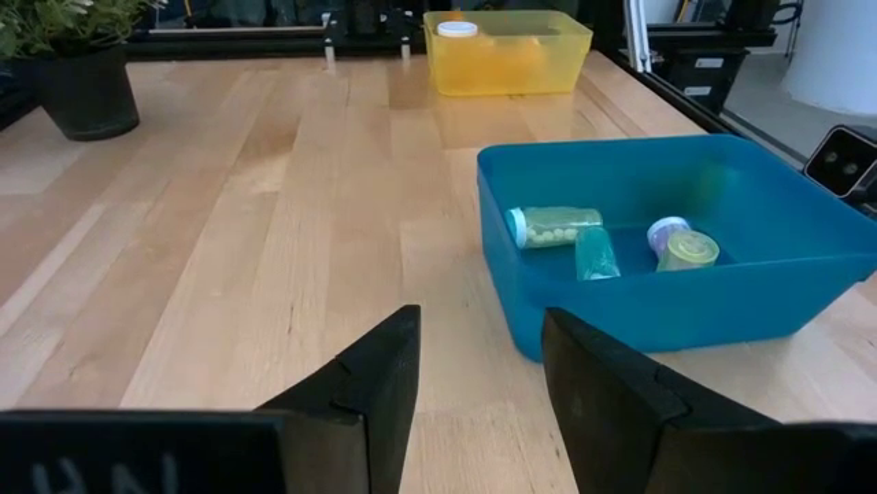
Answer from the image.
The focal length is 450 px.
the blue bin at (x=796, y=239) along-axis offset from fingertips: 14 centimeters
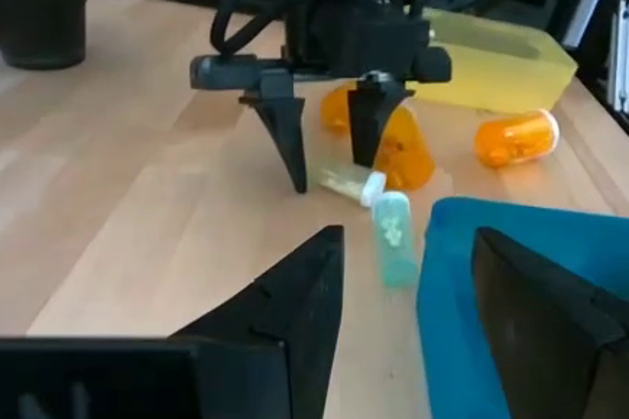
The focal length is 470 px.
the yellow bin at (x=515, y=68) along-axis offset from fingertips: 40 centimeters
